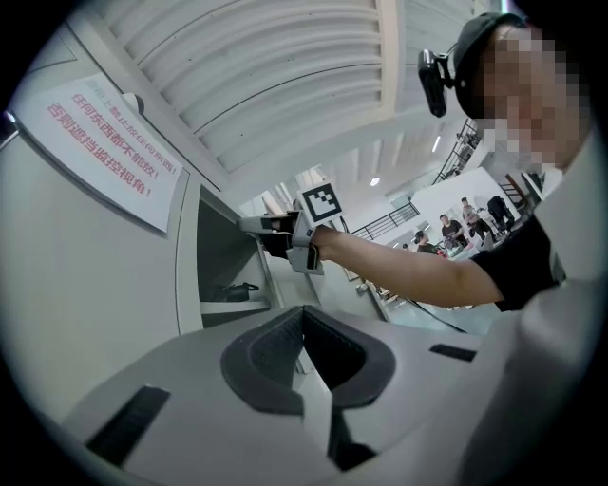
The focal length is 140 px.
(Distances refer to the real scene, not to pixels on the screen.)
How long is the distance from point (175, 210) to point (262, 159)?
1263mm

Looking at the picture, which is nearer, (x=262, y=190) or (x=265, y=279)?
(x=265, y=279)

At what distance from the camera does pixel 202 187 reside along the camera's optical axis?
0.247 meters

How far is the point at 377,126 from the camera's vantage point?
1.101m

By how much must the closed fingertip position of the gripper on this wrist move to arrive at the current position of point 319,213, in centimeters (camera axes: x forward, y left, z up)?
(11.1, -1.7, 9.7)

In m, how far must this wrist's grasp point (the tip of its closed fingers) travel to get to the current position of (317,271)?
0.153

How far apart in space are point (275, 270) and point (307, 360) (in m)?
0.258

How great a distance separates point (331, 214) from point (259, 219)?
118mm

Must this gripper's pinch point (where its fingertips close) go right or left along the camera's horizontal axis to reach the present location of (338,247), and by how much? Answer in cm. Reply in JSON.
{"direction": "right", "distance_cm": 5.3}

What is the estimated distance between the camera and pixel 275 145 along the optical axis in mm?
1172

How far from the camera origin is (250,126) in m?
0.963

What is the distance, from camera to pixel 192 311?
0.399 ft

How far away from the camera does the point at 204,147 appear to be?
0.930m

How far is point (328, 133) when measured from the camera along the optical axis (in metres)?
1.100

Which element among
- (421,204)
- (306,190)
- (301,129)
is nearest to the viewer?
(306,190)

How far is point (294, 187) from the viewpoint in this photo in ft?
15.081

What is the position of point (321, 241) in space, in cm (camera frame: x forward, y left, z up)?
(25.1, -3.2, -0.2)

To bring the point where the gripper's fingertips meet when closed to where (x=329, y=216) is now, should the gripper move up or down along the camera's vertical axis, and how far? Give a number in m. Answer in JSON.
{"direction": "up", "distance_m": 0.091}

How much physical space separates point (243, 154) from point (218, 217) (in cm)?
115.9

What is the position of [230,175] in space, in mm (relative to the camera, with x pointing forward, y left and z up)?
(1245, 716, 643)

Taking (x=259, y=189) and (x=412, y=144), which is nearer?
(x=259, y=189)

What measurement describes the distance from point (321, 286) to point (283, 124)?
4.376ft

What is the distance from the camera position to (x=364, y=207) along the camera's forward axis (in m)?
6.555

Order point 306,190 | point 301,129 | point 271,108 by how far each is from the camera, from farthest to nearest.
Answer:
1. point 301,129
2. point 271,108
3. point 306,190

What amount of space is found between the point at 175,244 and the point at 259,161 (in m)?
1.304

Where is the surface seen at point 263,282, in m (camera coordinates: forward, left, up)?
(0.427, 0.124, -0.130)
